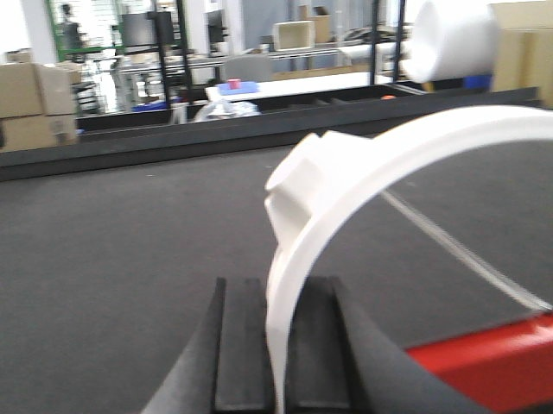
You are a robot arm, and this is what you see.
sensor-to-thicker hub at x=298, y=178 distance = 111 mm
closest to lens, the white curved PVC pipe at x=346, y=181 or pixel x=174, y=349 = the white curved PVC pipe at x=346, y=181
the thicker hub at x=298, y=178 to the white curved PVC pipe at x=346, y=181 straight line = 14 mm
pixel x=371, y=365 z distance from camera = 78 mm
pixel x=319, y=258 distance from viewpoint = 665 mm
deeper of pixel x=115, y=268 and pixel x=439, y=299 = pixel x=115, y=268
3D dist pixel x=115, y=268 to pixel x=40, y=209 = 382 mm
pixel x=329, y=297 z distance from camera = 103 mm
